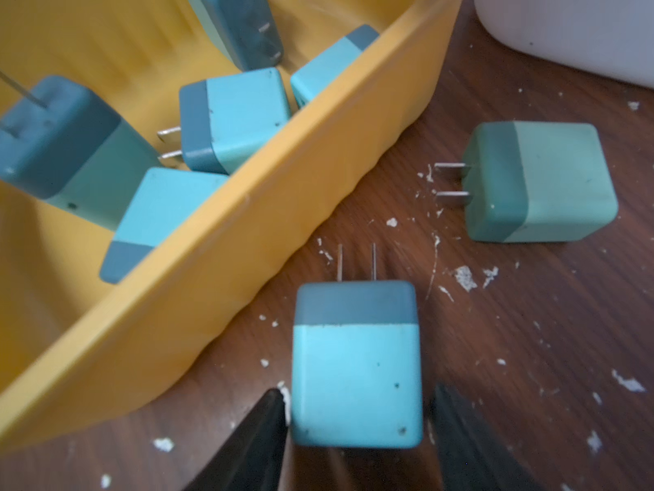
How far away from the viewer does point (338, 91) sit? [millimeters] Approximately 76 mm.
What's the additional depth of point (160, 170) compared with point (224, 262)? [millimeters] Approximately 37 mm.
Find the distance between point (339, 340) and point (338, 91). [millimeters] Approximately 70 mm.
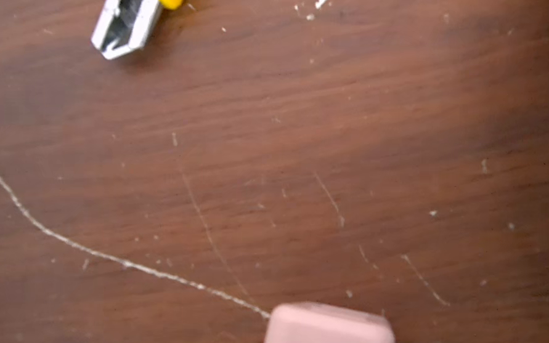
How far away from the viewer does point (154, 162) sit? [millimeters] Approximately 154 mm.
What's the additional depth of point (151, 97) compared with point (336, 336)? [millimeters] Approximately 74 mm.
Find the distance between point (151, 97) and point (336, 336). [millimeters] Approximately 111 mm.
